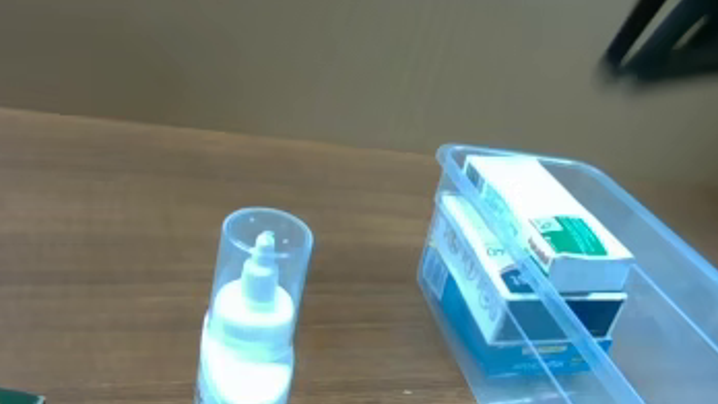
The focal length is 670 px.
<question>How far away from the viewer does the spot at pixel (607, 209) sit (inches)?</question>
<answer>Along the camera's viewing axis, the spot at pixel (607, 209) is 17.9 in out.</answer>
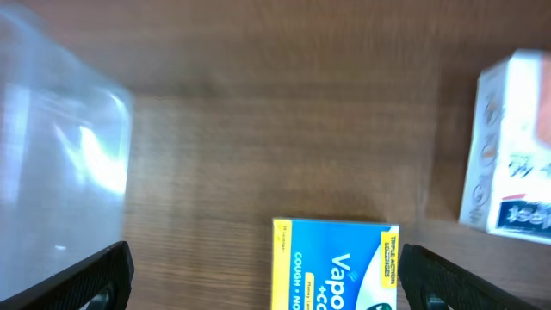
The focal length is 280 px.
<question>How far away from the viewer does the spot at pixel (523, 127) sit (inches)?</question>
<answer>Along the camera's viewing axis, the spot at pixel (523, 127) is 6.4 in out.</answer>
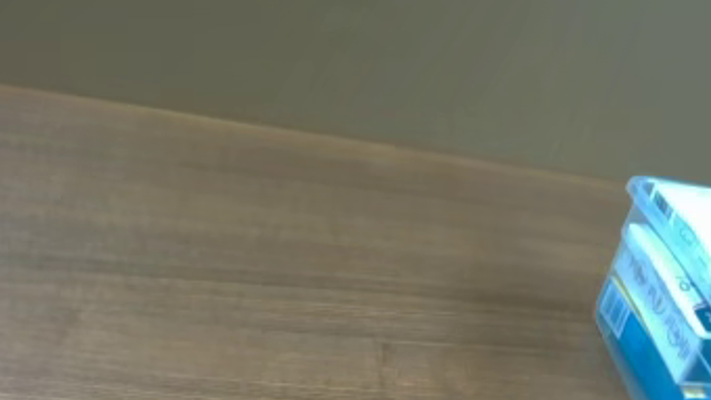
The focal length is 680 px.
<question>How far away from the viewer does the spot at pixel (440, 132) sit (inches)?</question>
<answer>Along the camera's viewing axis, the spot at pixel (440, 132) is 24.8 in out.</answer>
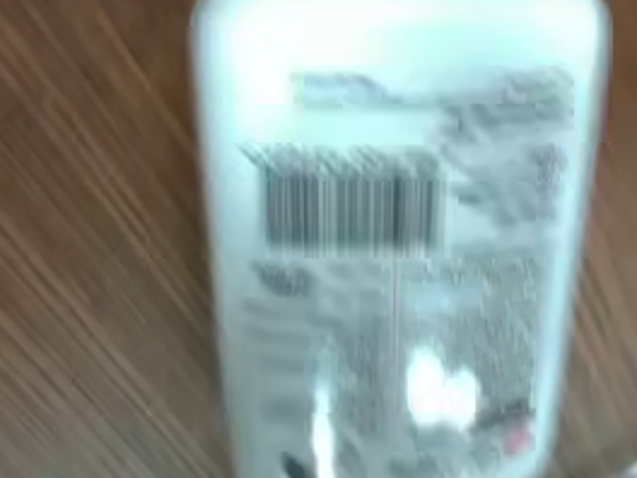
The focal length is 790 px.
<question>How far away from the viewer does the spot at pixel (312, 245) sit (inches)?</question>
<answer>Along the camera's viewing axis, the spot at pixel (312, 245) is 4.6 in out.</answer>
